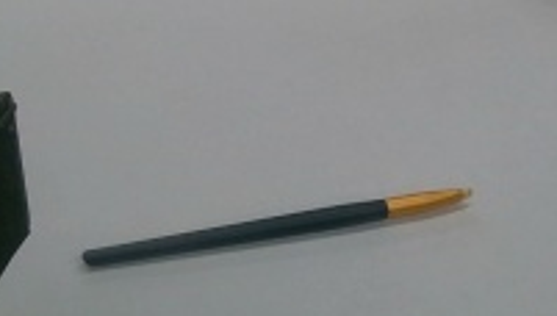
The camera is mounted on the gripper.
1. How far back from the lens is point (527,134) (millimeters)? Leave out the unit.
295
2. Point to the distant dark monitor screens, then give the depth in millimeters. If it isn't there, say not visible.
not visible
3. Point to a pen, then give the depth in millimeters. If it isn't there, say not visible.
(275,225), 216 millimetres
